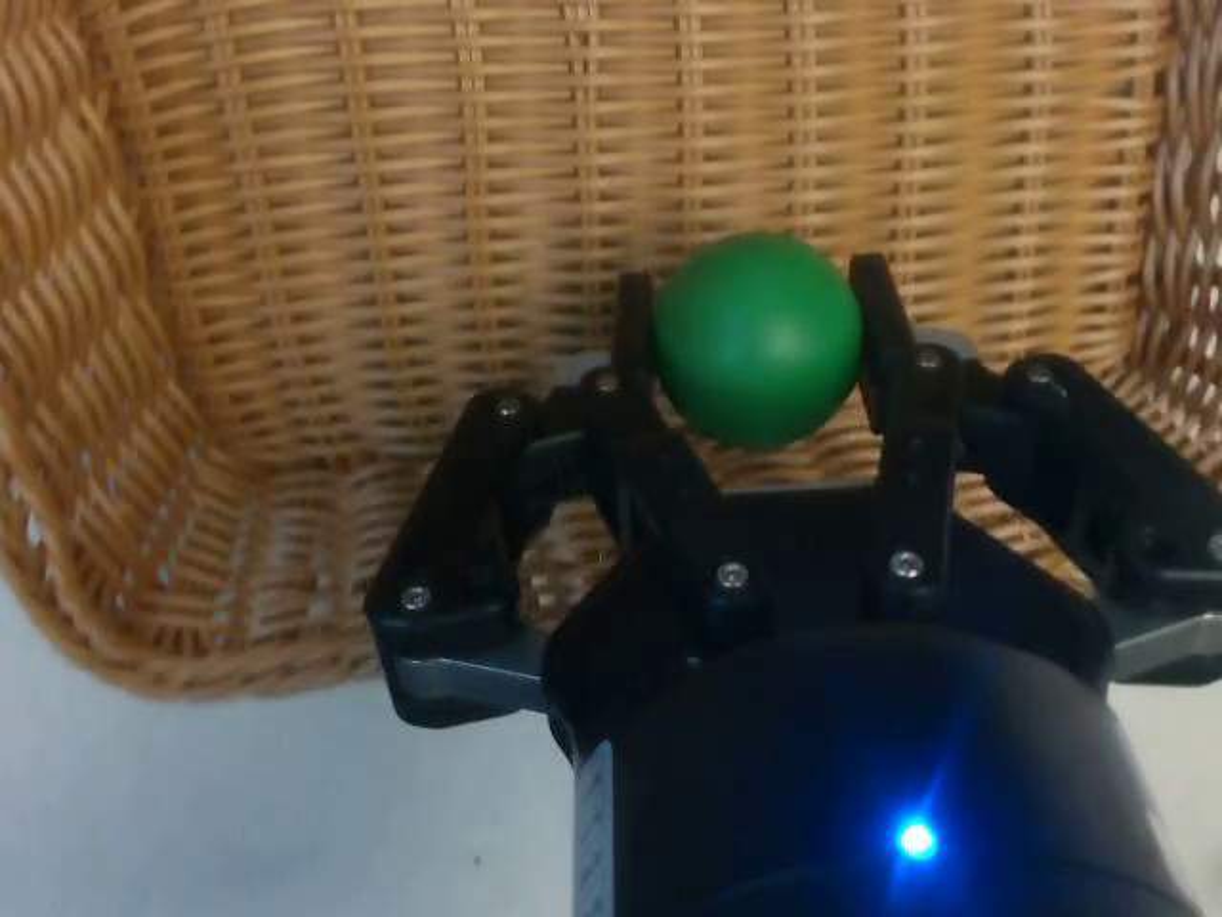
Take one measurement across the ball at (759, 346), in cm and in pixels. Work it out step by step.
Physical size: about 4.0 cm
Opposite edges: (750, 234), (769, 449)
Size in pixels = sqrt((769 - 750)^2 + (449 - 234)^2) = 216 px
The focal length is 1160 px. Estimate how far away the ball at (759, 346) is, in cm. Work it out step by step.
Distance = focal length * physical size / size in pixels = 1160 * 4.0 / 216 = 21.5 cm
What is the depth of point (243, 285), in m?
0.28
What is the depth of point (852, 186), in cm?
28.1
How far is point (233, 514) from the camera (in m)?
0.29
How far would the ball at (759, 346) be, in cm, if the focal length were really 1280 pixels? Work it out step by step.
Distance = focal length * physical size / size in pixels = 1280 * 4.0 / 216 = 23.7 cm
